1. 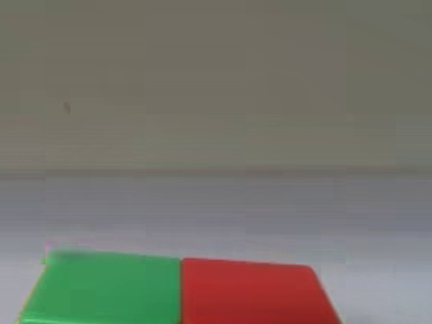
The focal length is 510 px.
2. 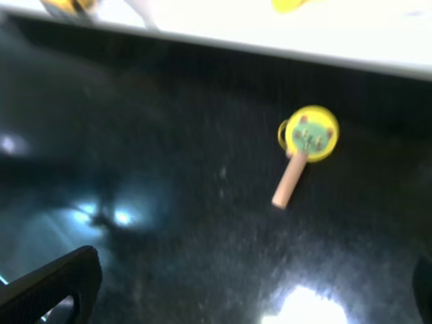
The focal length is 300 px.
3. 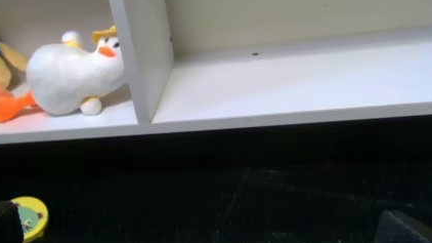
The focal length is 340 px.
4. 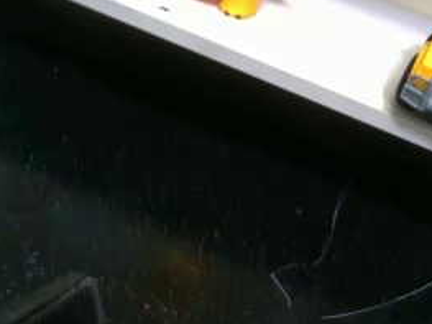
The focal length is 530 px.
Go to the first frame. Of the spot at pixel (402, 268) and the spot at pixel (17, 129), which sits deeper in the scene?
spot at pixel (17, 129)

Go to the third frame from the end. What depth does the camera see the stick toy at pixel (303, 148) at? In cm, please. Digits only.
27.9

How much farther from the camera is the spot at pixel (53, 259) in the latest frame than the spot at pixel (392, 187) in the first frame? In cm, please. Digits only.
4.7

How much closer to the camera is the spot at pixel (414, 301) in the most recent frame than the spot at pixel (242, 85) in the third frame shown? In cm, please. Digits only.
6.6

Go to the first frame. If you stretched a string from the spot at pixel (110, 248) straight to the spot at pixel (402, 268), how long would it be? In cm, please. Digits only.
11.7

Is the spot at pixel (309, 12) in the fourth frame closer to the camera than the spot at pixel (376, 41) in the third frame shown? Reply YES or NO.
YES

